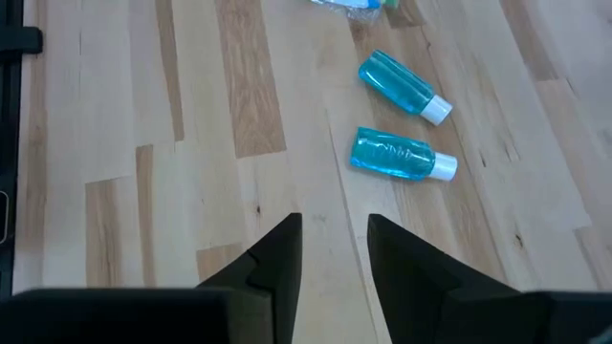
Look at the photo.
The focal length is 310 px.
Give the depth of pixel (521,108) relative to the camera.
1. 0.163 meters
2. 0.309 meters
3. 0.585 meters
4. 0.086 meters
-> 2.
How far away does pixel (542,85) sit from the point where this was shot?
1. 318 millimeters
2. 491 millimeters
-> 1.
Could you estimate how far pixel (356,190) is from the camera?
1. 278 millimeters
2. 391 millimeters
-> 1.
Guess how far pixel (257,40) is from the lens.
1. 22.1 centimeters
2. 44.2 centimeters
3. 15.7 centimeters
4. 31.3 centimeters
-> 4.
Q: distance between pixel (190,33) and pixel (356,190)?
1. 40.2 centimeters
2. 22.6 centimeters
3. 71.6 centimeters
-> 2.
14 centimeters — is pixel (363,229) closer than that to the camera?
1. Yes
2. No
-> 2.
